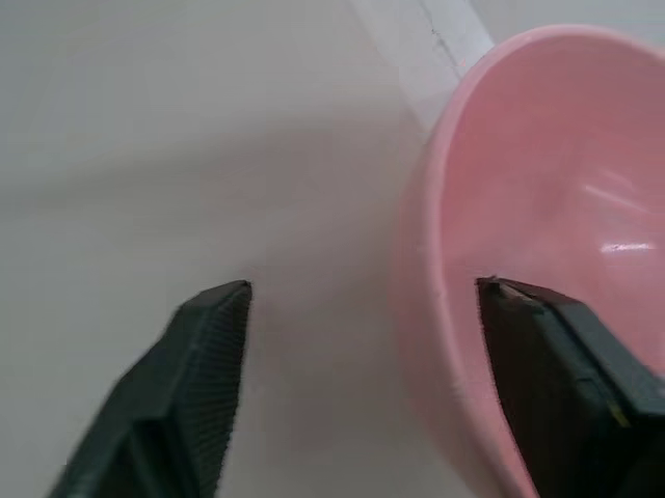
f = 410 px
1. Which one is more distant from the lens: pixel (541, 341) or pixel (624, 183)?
Pixel (624, 183)
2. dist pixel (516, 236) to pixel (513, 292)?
6.6 cm
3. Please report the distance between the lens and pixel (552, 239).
14.7 cm
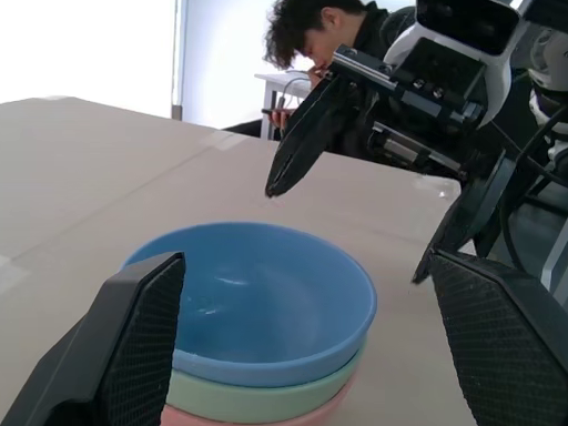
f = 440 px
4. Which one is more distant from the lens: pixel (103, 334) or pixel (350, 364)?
Pixel (350, 364)
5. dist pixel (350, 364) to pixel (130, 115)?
73.7 cm
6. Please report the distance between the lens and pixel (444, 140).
22.7 cm
